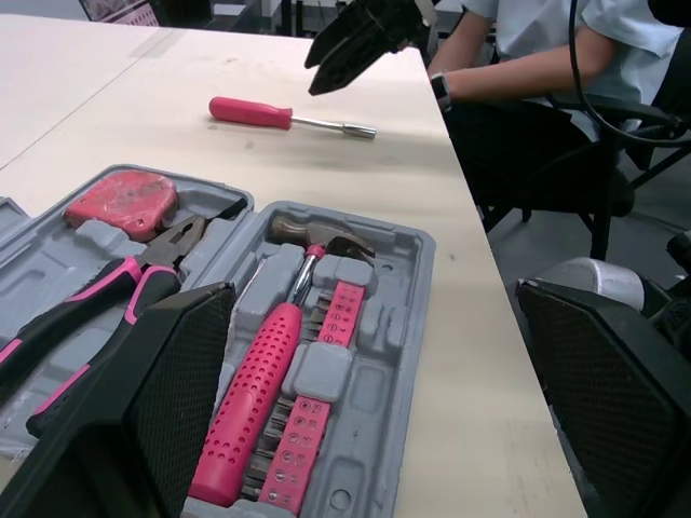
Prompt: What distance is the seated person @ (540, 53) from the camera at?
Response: Somewhere near 80.6 centimeters.

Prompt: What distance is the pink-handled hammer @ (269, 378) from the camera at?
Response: Somewhere near 19.7 centimeters.

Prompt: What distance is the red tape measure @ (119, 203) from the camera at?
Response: Somewhere near 28.0 centimeters.

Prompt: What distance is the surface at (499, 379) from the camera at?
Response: Somewhere near 22.7 centimeters.

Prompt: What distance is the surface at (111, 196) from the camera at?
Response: Somewhere near 28.3 centimeters.

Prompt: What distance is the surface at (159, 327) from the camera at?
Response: Somewhere near 6.9 centimeters.

